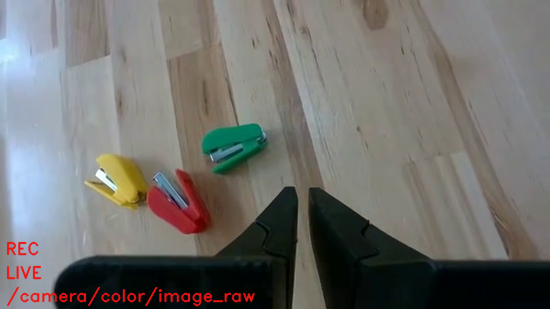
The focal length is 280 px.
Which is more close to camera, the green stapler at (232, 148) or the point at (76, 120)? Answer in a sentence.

The green stapler at (232, 148) is the nearer one.

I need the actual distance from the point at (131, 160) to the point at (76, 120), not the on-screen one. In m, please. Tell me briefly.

Roughly 0.060 m.

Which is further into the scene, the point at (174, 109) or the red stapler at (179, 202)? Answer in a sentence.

It would be the point at (174, 109).

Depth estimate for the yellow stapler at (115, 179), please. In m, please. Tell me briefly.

Roughly 0.175 m.

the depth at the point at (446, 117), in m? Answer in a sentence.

The point at (446, 117) sits about 0.172 m away.

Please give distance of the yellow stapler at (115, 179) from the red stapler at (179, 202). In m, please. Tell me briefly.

0.045 m or so.

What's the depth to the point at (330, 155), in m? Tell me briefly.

About 0.177 m from the camera.

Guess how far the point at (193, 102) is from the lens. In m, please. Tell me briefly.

Looks like 0.197 m.

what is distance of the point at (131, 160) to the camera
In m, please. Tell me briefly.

Depth: 0.191 m.

